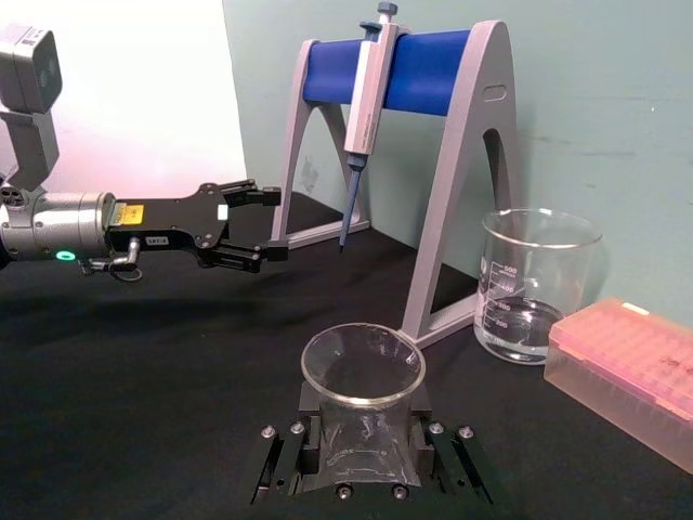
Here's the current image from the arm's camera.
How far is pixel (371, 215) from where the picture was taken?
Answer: Roughly 67.7 centimetres.
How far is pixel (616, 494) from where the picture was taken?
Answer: Roughly 26.3 centimetres.
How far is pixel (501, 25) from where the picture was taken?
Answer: Roughly 31.8 centimetres.
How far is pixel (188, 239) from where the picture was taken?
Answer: Roughly 35.9 centimetres.
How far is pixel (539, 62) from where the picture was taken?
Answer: Roughly 38.6 centimetres.
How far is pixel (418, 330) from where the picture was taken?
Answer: Roughly 39.1 centimetres.
